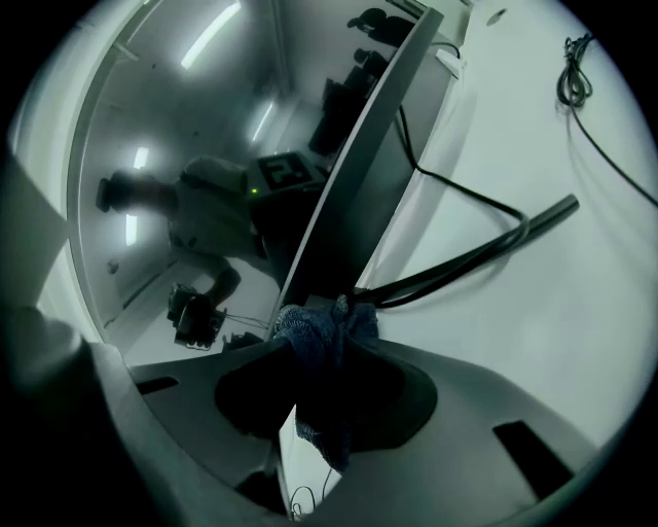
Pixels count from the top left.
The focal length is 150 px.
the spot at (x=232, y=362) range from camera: 55 mm
